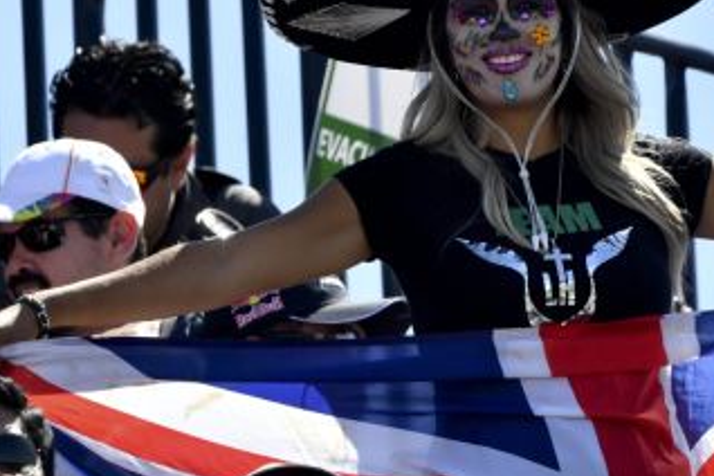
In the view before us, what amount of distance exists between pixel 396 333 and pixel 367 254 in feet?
5.73

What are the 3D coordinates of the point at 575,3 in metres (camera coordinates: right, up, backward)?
(0.51, 0.54, -19.98)

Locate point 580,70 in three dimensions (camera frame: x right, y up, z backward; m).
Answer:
(0.51, 0.38, -19.73)

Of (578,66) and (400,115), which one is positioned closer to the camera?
(578,66)

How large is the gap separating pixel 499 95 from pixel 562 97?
11.9 inches

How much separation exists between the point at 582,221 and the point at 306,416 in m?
1.07

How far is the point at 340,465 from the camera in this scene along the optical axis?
1971cm

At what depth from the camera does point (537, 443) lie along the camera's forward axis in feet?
64.5

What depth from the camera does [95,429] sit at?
19.8 meters

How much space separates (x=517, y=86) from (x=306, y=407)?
1.03 m

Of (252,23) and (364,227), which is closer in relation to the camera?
(364,227)

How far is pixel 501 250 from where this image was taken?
19.2 meters

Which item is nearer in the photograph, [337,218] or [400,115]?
[337,218]

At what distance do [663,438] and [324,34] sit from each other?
5.47 feet

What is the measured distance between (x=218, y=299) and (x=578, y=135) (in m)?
0.96

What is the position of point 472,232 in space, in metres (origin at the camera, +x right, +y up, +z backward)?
(0.26, 0.01, -19.23)

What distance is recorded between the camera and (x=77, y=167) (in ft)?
69.6

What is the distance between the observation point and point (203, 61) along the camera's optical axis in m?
26.8

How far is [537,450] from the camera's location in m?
19.6

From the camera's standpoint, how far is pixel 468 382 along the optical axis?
19.7 metres

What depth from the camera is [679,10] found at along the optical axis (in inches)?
820
